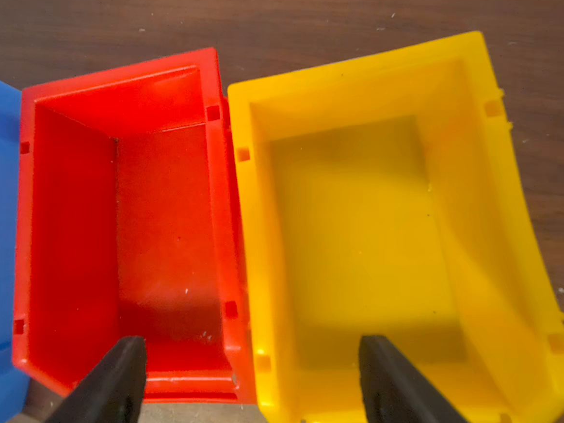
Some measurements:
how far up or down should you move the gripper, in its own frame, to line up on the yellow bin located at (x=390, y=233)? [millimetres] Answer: 43 down
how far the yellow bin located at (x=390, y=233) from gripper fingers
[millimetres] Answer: 155
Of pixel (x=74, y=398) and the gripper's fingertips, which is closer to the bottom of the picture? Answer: pixel (x=74, y=398)
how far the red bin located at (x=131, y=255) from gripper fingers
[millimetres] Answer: 170
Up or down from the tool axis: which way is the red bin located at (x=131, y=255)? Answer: down
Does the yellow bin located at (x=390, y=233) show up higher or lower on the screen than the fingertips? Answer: higher
